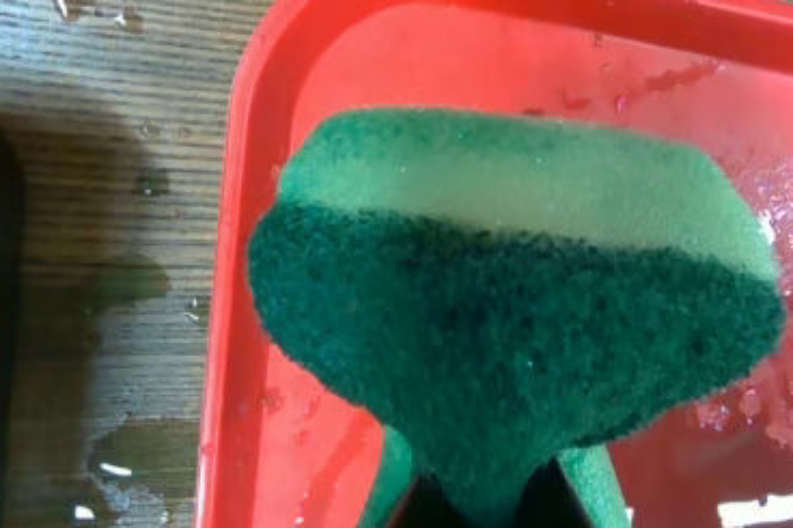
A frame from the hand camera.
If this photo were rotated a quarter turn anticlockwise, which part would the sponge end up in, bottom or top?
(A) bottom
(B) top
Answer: B
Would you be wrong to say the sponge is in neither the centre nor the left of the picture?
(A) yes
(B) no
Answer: B
